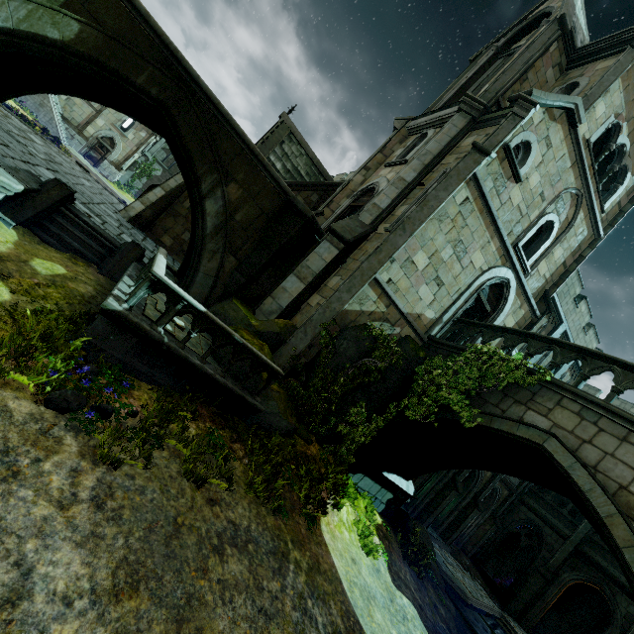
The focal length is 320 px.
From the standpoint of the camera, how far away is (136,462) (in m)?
4.59

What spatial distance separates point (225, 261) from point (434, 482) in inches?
634

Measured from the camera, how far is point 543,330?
1870 centimetres

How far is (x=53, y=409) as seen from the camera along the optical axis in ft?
14.4

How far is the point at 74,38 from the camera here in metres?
7.27

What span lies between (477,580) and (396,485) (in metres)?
12.2

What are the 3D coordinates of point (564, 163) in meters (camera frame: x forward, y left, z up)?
(11.68, -9.11, 5.64)

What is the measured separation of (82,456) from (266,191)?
839 centimetres

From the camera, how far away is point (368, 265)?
31.3 ft

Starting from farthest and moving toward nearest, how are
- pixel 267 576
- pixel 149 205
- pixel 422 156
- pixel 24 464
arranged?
pixel 149 205 → pixel 422 156 → pixel 267 576 → pixel 24 464

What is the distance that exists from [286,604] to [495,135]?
1305 centimetres

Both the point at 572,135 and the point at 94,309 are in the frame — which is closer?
the point at 94,309

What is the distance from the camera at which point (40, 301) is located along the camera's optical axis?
5.79 meters

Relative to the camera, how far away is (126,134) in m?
33.5

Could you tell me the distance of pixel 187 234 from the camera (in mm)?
16625

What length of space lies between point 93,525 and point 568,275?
56.4ft

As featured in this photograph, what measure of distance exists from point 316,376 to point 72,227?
790 centimetres

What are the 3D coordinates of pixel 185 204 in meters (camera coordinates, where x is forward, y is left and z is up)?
(16.16, 6.69, 5.73)

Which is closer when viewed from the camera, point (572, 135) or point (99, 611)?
point (99, 611)

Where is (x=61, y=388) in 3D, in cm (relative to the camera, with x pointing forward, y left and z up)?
(480, 386, -109)

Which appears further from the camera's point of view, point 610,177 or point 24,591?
point 610,177

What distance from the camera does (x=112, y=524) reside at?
3.84 metres

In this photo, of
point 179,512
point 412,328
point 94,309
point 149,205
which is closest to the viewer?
point 179,512
